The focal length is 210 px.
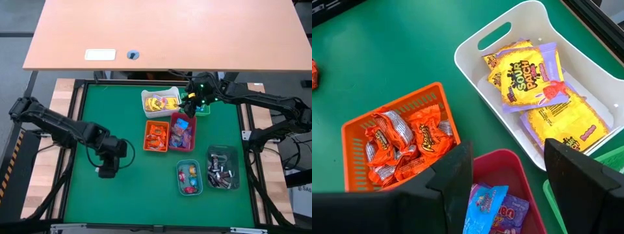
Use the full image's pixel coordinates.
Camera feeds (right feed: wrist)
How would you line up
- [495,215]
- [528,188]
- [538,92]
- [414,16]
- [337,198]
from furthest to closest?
[414,16] > [538,92] > [495,215] > [528,188] > [337,198]

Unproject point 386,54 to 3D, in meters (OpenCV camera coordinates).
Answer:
(-0.157, -0.122, 0.424)

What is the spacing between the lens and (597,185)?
0.193 ft

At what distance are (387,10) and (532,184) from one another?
0.463 metres

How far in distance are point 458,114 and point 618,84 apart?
213mm

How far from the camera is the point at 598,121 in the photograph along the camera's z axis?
9.35 inches

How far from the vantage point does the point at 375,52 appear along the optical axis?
0.435 meters

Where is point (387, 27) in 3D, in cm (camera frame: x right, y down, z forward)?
(-16.6, -18.6, 45.4)

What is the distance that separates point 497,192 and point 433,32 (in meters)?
0.316

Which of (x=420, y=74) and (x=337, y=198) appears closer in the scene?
(x=337, y=198)

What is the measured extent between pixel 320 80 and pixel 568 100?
1.523 feet

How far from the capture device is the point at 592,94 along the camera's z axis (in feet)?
0.837

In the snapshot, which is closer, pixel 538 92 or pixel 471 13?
pixel 538 92

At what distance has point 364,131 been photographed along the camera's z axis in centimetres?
32.1

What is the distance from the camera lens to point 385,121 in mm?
290

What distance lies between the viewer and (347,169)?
0.915 feet

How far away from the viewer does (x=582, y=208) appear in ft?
0.220

